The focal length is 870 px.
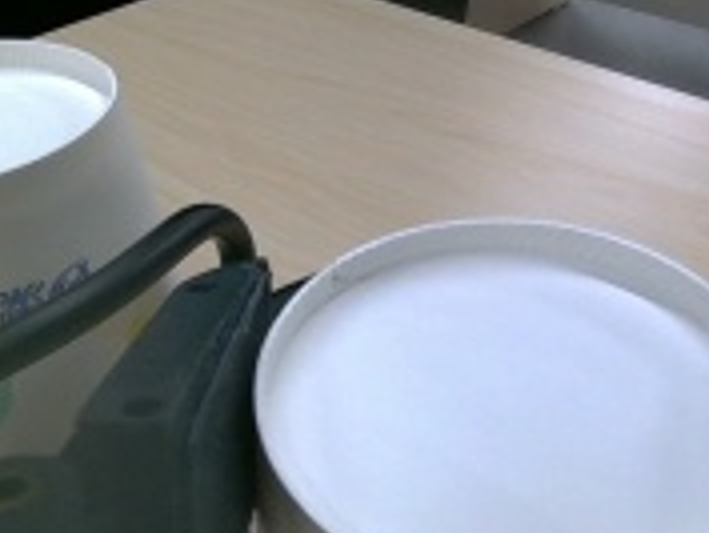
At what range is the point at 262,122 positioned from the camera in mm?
432

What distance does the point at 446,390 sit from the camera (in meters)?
0.08

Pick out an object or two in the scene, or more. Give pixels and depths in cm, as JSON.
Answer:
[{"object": "top cup", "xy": [522, 470], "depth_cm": 7.6}]

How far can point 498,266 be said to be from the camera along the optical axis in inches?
3.84

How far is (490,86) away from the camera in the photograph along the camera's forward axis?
0.45m

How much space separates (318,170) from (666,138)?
16.6 centimetres

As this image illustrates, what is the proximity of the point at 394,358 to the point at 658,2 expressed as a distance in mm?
1547

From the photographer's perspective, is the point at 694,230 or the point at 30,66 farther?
the point at 694,230

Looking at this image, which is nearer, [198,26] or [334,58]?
[334,58]

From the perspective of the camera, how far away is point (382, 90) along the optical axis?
456 mm

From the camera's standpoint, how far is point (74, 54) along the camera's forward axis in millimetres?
155

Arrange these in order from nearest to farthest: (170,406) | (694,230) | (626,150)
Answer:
(170,406)
(694,230)
(626,150)

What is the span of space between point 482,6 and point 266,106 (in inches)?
57.44

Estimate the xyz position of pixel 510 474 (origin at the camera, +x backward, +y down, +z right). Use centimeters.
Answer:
(-7.6, 1.8, 1.4)

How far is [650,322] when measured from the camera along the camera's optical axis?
9.0 cm

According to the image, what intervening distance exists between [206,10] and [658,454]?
0.52 meters

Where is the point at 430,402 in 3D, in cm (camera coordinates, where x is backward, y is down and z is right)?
(-8.3, 1.3, 0.7)

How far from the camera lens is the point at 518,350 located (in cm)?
8.7
